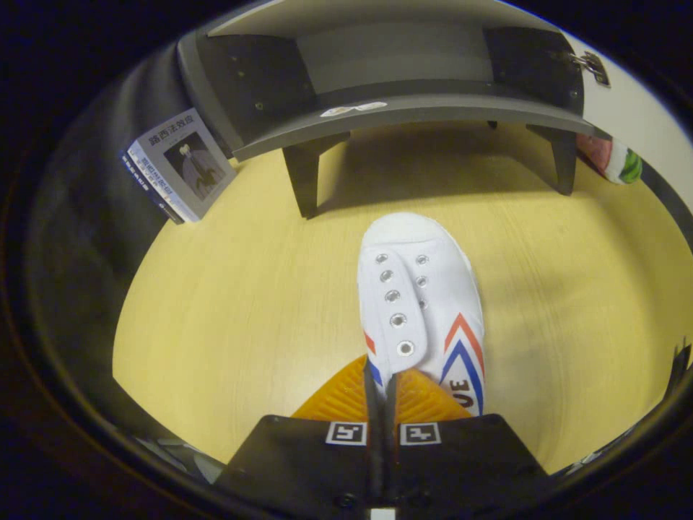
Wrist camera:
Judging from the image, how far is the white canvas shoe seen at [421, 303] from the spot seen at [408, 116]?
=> Just about 15.5 cm.
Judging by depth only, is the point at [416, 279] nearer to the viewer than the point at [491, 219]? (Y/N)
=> Y
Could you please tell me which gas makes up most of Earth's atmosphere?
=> Nitrogen makes up most of Earth's atmosphere.
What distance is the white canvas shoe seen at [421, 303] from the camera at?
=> 13.4 cm, roughly.
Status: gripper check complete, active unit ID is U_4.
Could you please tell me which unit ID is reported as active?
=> The active unit ID is U_4.
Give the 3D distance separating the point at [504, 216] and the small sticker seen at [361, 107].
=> About 17.8 cm, straight-line.
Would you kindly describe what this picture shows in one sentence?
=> A gripper with orange fingers is at a white shoe with red and blue stripes on a light wooden surface, with a dark, low, legged piece of furniture behind it and a book to the left.
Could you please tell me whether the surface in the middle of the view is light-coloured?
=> Yes, it is light-coloured.
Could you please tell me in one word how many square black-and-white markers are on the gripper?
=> Two
